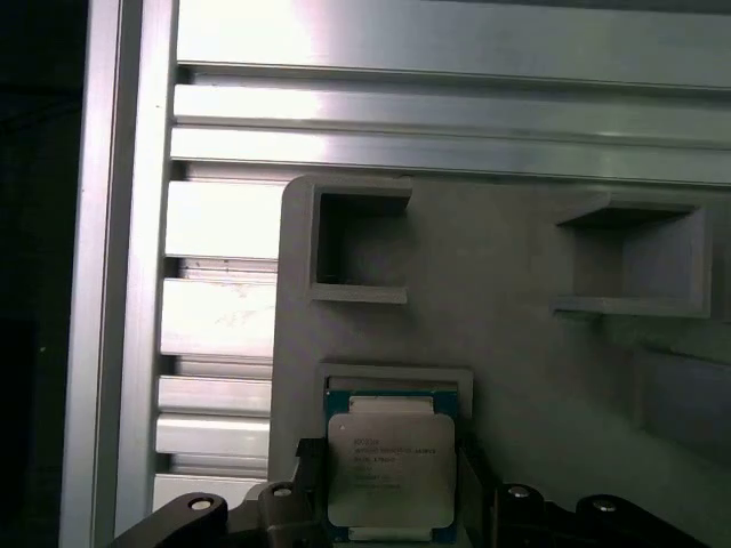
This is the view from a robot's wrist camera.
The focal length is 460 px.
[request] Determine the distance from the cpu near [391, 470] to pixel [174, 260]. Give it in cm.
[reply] About 11.9 cm.
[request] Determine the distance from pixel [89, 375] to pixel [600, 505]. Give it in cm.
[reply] About 18.5 cm.
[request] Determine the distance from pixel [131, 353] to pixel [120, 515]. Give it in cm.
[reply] About 6.6 cm.
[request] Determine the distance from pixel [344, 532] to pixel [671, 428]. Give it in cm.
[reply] About 11.9 cm.
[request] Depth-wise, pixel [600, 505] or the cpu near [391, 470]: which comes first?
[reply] Pixel [600, 505].
